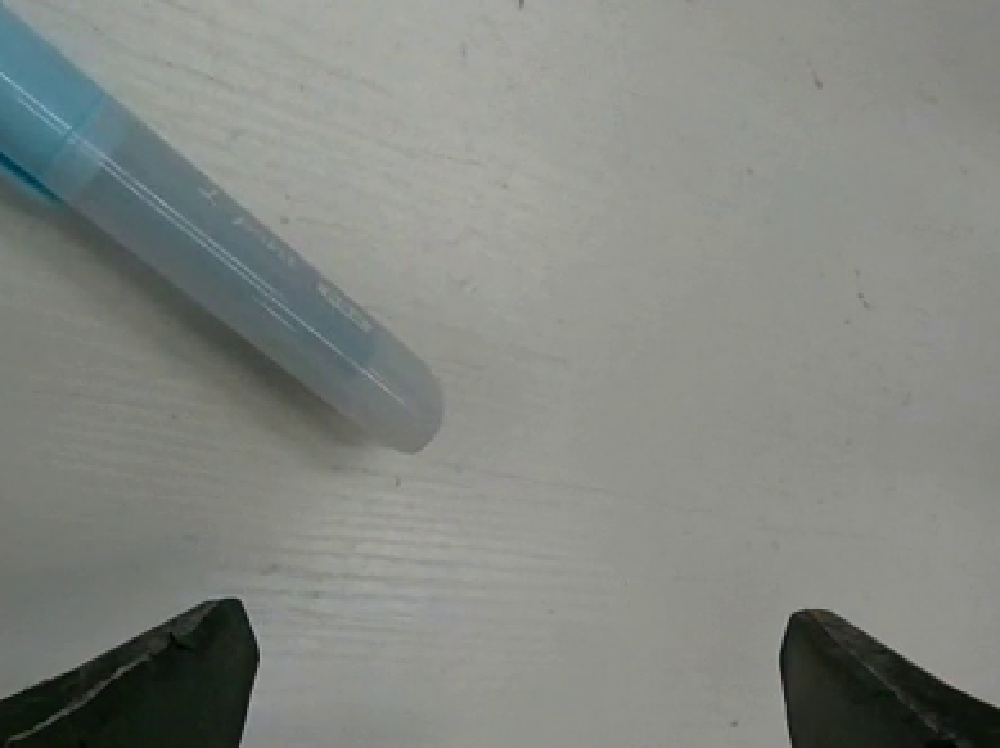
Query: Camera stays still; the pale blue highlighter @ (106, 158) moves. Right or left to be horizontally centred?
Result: right
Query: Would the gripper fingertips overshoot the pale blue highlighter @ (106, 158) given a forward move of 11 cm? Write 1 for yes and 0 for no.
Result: 1
